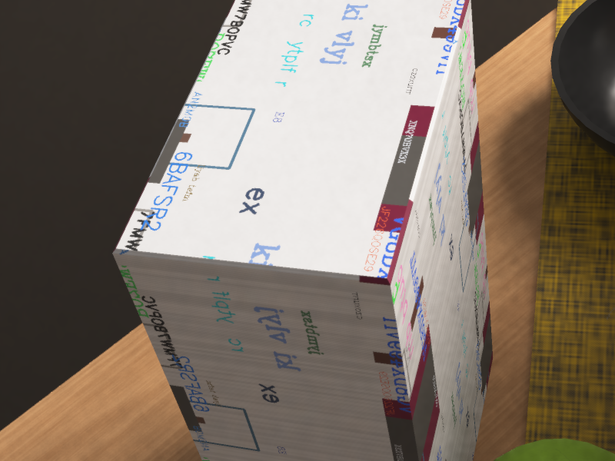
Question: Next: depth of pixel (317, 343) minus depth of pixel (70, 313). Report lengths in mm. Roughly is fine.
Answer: -499 millimetres

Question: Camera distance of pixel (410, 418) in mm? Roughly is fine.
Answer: 270 millimetres

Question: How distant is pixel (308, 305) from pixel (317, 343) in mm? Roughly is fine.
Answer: 14 millimetres

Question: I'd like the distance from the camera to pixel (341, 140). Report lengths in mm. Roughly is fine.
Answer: 262 millimetres

